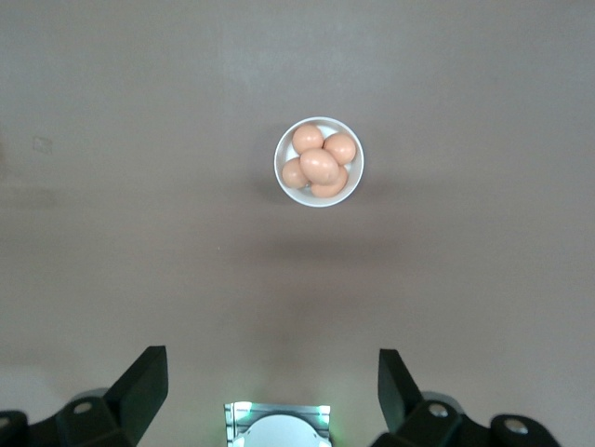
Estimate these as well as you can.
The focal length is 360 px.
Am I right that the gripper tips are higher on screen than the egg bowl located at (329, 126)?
no
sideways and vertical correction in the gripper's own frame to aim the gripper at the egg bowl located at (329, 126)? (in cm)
5.4 centimetres right and 15.4 centimetres up
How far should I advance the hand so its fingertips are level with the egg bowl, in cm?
34.1 centimetres
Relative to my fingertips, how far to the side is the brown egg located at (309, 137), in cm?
2.6 centimetres right
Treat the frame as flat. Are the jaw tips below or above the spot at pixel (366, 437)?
above
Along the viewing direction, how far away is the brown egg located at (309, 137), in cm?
46.5 centimetres
